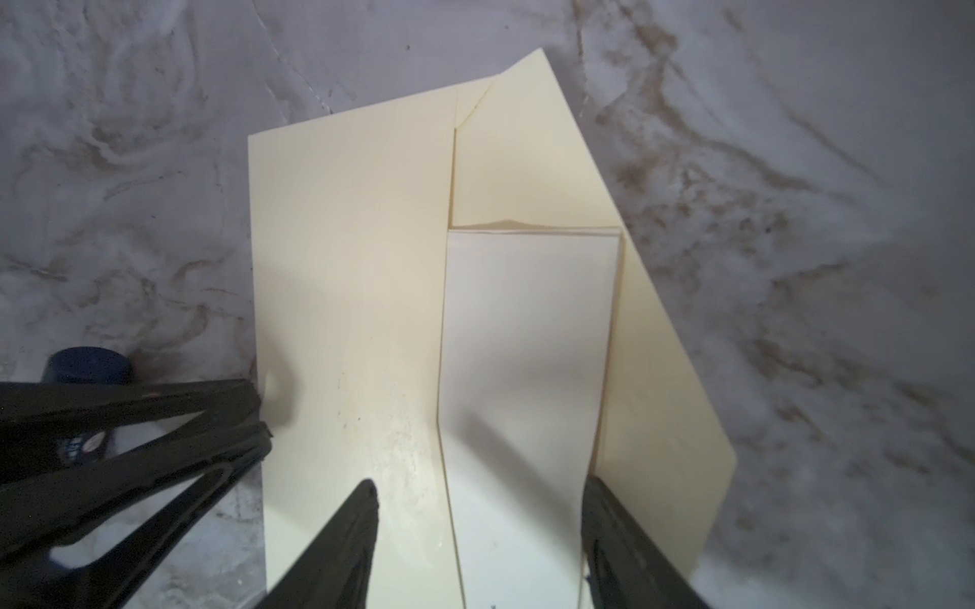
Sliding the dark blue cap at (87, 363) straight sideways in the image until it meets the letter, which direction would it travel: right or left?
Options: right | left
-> right
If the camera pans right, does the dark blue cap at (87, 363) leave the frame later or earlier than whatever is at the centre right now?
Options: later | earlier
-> earlier
